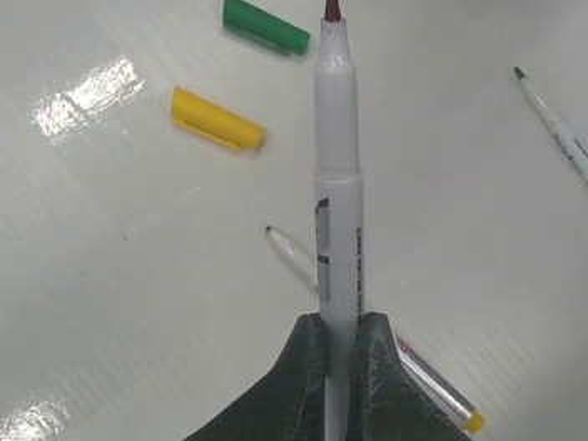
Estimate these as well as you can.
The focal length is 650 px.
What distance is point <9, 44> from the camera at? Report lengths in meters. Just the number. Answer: 0.285
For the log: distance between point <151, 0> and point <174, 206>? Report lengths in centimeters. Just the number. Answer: 9.3
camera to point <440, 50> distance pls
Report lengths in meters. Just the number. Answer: 0.319
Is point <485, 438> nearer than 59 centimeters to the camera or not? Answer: Yes.
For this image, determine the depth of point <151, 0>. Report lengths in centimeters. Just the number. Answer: 29.8
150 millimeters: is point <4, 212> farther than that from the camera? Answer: Yes.
